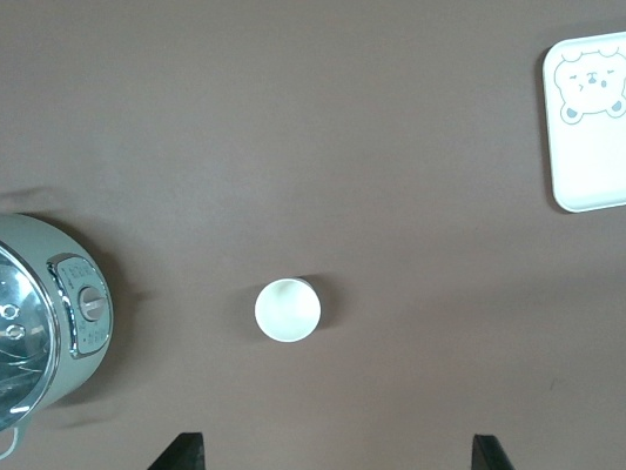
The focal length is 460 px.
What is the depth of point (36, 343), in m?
0.496
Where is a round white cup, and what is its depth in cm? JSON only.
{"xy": [288, 306], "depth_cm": 54.2}
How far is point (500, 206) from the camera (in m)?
0.622
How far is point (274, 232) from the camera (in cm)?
60.9
